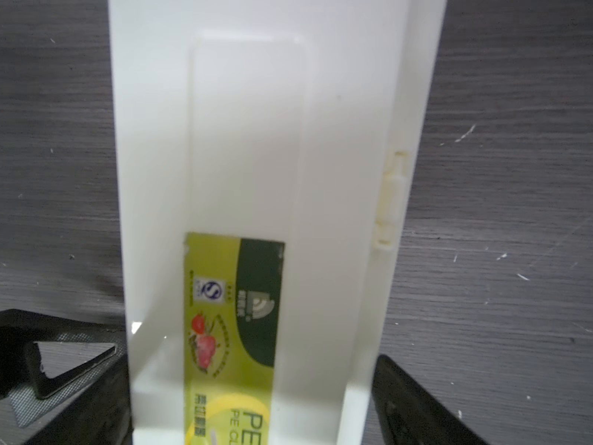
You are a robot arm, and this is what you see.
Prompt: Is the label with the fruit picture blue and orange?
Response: No, the label is yellow-green and dark green.

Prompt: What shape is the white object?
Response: It is a long rectangular box shape.

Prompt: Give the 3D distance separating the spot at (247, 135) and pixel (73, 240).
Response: ~184 millimeters.

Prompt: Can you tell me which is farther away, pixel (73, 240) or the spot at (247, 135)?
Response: Pixel (73, 240).

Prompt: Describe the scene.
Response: A long white box-like object with a green label lies over a dark, wood-grain surface. Dark gripper parts show at the lower left and lower right, and the surface has some light scratches and specks.

